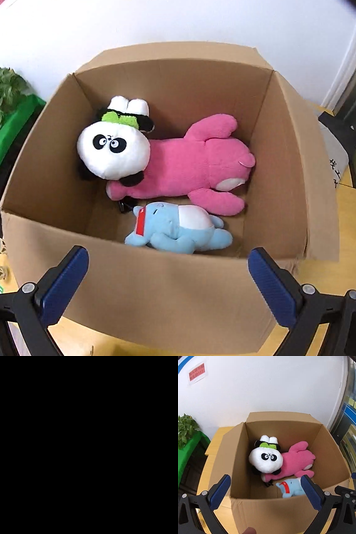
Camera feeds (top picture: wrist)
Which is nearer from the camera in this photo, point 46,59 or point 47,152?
point 47,152

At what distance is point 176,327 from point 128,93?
0.429 metres

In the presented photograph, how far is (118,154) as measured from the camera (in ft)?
1.093

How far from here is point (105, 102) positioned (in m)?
0.406

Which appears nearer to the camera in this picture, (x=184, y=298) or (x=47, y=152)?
(x=184, y=298)

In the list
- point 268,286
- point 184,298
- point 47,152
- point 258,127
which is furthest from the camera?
point 258,127

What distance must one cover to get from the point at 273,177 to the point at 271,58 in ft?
1.701

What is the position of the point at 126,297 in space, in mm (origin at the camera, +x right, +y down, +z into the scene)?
(-58, 136, 182)

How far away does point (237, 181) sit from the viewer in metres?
0.402

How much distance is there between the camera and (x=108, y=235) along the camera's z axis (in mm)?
444

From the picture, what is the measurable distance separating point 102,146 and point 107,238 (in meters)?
0.240

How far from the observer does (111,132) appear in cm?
34.0

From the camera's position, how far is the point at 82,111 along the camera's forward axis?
0.389 meters

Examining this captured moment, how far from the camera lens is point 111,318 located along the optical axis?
0.603 feet

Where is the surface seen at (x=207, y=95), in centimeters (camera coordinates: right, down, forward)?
(6.2, -16.9, 36.1)

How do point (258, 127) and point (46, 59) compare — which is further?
point (46, 59)

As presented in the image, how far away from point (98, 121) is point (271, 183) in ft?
1.201

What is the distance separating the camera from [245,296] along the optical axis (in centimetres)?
16.8

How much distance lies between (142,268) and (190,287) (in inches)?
2.16

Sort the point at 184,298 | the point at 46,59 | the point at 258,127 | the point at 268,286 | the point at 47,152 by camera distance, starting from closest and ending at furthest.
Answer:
the point at 268,286
the point at 184,298
the point at 47,152
the point at 258,127
the point at 46,59

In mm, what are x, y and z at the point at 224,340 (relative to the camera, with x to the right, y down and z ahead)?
(62, 200, 168)

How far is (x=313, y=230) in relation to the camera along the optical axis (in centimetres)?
16.1

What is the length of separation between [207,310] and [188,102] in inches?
14.69
